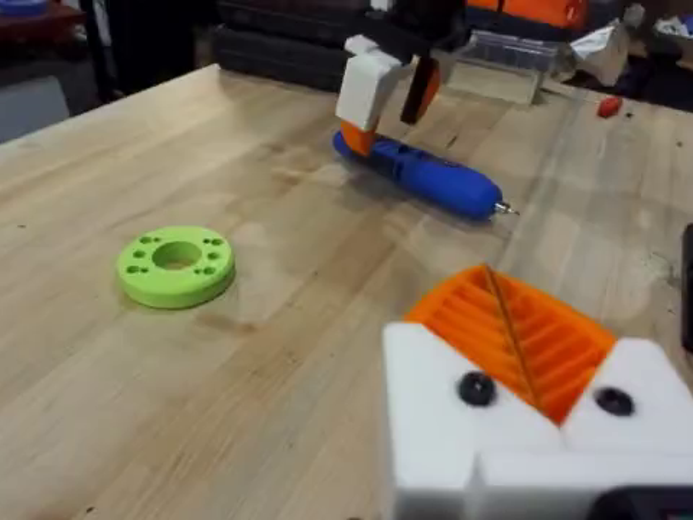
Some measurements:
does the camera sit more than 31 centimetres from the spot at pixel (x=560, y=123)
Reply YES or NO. YES
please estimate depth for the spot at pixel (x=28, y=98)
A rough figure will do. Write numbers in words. one hundred forty-two centimetres
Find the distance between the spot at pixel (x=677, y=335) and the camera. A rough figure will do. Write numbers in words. forty-two centimetres
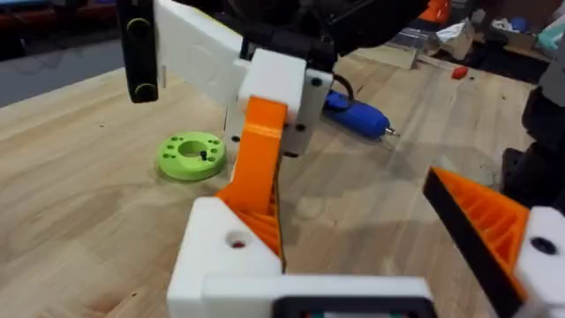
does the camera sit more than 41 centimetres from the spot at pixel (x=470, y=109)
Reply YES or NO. YES
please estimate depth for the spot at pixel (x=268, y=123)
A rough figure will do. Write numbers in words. fifteen centimetres
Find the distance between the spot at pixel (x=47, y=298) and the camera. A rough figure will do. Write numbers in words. twenty-eight centimetres
